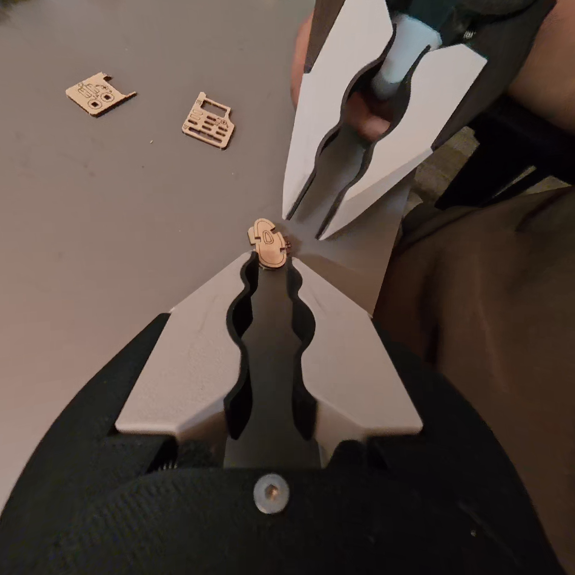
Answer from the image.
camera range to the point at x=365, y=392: 7.2 cm
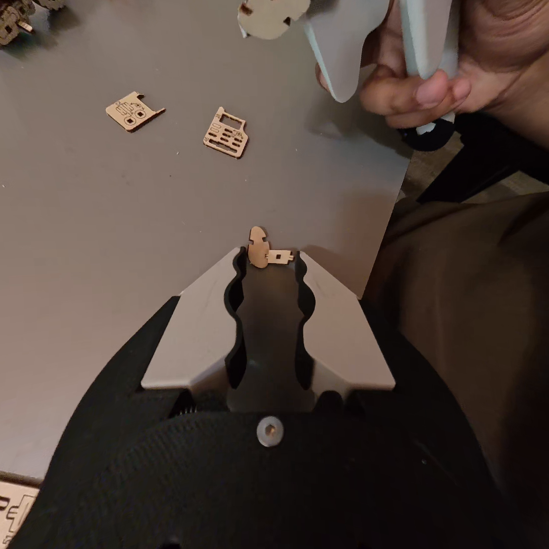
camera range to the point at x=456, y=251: 17.9 cm
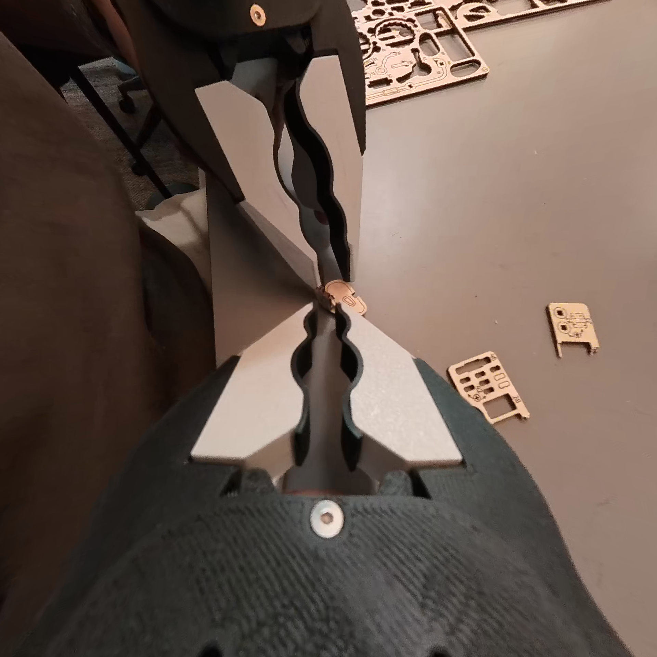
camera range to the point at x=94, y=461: 12.8 cm
